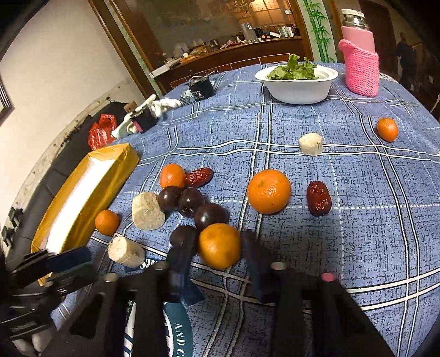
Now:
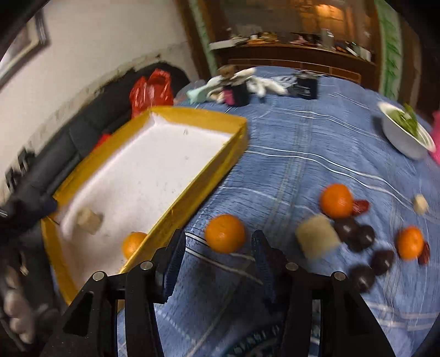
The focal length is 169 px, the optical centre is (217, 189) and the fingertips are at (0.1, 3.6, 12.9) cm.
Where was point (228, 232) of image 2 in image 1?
[104, 220]
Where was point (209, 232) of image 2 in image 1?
[96, 222]
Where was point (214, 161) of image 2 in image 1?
[103, 180]
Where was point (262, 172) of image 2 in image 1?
[138, 177]
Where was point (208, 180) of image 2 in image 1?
[102, 193]
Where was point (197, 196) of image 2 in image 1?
[96, 205]
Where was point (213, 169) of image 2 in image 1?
[104, 185]
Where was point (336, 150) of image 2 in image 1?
[197, 136]
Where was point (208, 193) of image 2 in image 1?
[109, 201]
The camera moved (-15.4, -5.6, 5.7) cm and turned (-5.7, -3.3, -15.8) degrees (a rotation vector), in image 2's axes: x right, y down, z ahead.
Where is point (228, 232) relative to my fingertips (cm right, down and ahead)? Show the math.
Match in image 1: (104, 220)
Lens distortion: too large to triangulate
Depth by eye ≈ 13.5 cm
Right of the camera = (x − centre x) × depth ÷ focal length = (228 − 217) × 13.5 ÷ 169 = 0.9 cm
Down from the camera = (y − centre y) × depth ÷ focal length = (232 − 189) × 13.5 ÷ 169 = 3.4 cm
Offset = (right, down, depth) − fingertips = (0.9, 3.4, 13.5) − (0.1, 3.6, 12.9) = (0.8, -0.2, 0.6) cm
Would the fingertips close on that exact spot? maybe
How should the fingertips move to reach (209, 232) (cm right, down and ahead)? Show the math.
Match in image 1: (96, 222)
Lens distortion: too large to triangulate
Depth by eye ≈ 14.1 cm
Right of the camera = (x − centre x) × depth ÷ focal length = (209 − 217) × 14.1 ÷ 169 = -0.7 cm
Down from the camera = (y − centre y) × depth ÷ focal length = (232 − 189) × 14.1 ÷ 169 = 3.6 cm
Offset = (right, down, depth) − fingertips = (-0.7, 3.6, 14.1) − (0.1, 3.6, 12.9) = (-0.8, 0.0, 1.2) cm
Would the fingertips close on that exact spot? maybe
